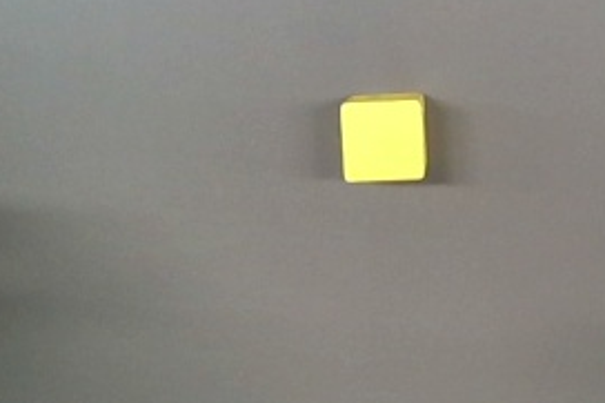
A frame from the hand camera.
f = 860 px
the yellow block @ (383, 128) real width - 5.0 cm
